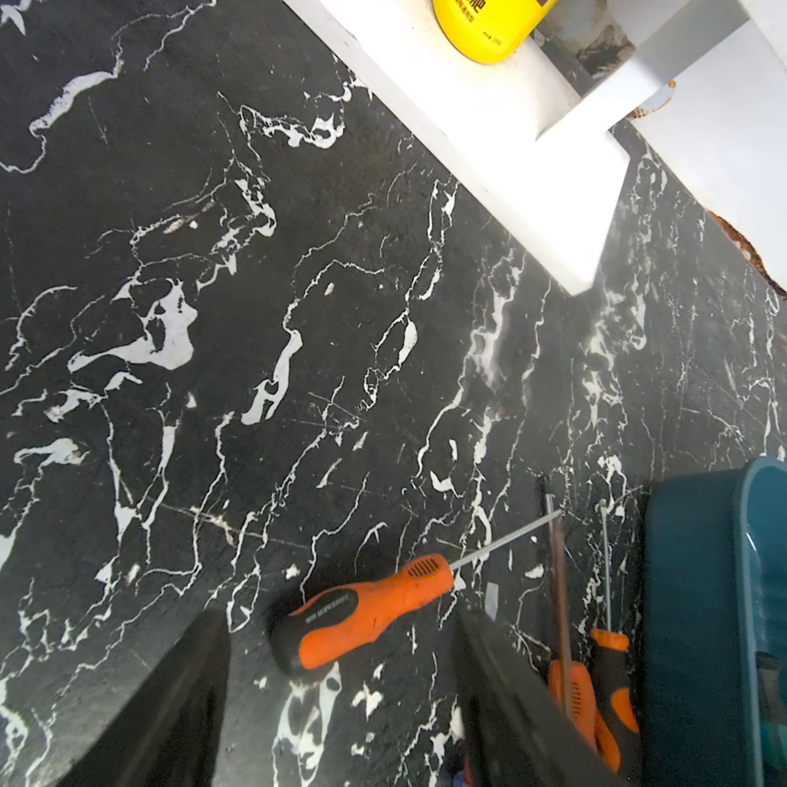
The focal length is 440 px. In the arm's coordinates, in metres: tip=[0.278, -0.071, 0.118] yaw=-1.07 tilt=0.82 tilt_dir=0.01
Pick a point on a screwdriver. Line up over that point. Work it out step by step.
Screwdriver: pixel (343, 618)
Spot straight below the gripper: (230, 565)
Gap right in the image ≈ 0.047 m
Gap up in the image ≈ -0.021 m
Image right, in the arm's axes = (cos(yaw), sin(yaw)) = (cos(-1.07), sin(-1.07)) = (0.480, -0.877)
Image up, in the arm's axes = (-sin(yaw), cos(yaw)) = (0.877, 0.480)
Move = gap right * image right + gap up * image up = 0.047 * (0.480, -0.877) + (-0.021) * (0.877, 0.480) = (0.004, -0.051) m
Goal = tip + move = (0.278, -0.071) + (0.004, -0.051) = (0.282, -0.122) m
Distance to move = sqrt(0.004^2 + (-0.051)^2) = 0.051 m
Lined up before the move (within 0.02 m)? 0.051 >= 0.02, so no
